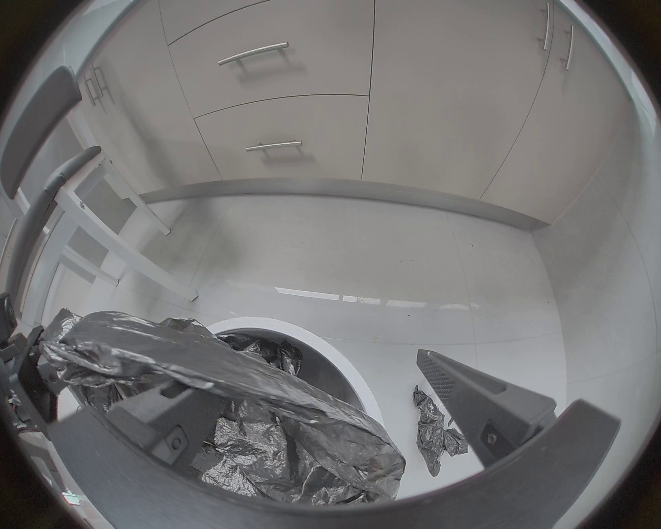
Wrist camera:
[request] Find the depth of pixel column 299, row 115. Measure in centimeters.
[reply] 32.8 centimeters.
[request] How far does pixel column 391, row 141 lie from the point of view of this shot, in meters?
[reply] 0.354 meters.
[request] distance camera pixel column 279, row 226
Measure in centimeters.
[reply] 54.2 centimeters.
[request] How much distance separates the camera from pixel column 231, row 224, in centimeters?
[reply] 56.0 centimeters.
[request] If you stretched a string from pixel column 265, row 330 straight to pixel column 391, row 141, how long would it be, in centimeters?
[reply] 45.2 centimeters.
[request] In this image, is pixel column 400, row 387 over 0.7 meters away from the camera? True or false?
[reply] False.
